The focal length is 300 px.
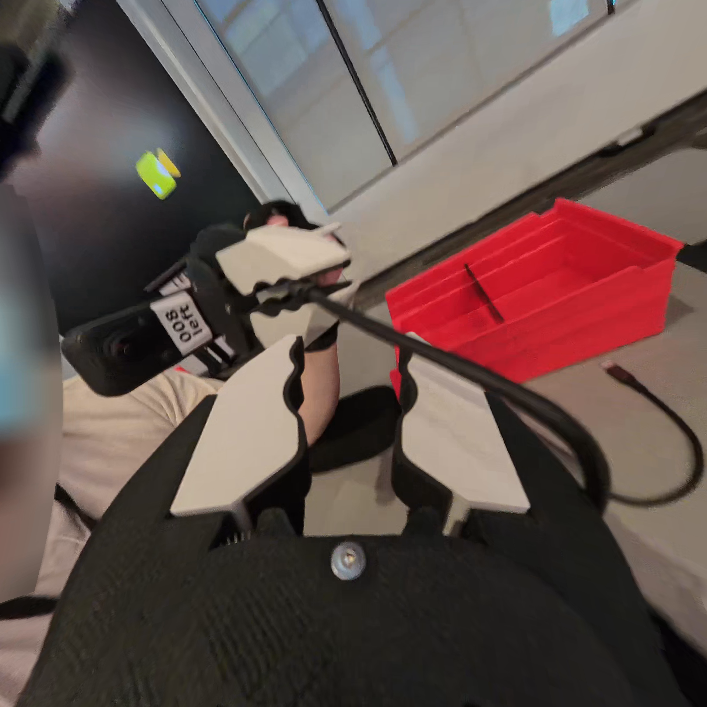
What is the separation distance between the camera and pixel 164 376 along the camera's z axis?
0.431m

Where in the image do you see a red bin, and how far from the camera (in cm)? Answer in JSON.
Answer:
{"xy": [535, 291], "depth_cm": 45.8}

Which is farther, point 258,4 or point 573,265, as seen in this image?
point 258,4

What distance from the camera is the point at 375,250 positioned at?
9.296 ft

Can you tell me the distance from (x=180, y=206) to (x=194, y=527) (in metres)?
1.614

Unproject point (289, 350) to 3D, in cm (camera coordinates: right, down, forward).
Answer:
(-2.5, -0.1, 11.4)

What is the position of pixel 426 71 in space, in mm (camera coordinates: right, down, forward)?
(521, -2018, 2124)

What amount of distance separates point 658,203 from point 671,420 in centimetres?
39.5

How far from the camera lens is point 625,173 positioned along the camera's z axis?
6.208 feet

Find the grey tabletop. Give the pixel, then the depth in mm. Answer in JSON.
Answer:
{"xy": [660, 538], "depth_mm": 208}

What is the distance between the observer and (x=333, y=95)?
2238 millimetres

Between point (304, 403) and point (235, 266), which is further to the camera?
point (304, 403)

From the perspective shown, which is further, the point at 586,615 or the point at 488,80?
the point at 488,80

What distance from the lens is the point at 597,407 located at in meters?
0.292

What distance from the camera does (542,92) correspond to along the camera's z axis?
2.099 m

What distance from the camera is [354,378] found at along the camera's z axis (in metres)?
0.573

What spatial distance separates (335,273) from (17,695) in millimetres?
404

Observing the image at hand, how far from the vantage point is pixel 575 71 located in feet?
6.634

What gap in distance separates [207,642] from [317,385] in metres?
0.364
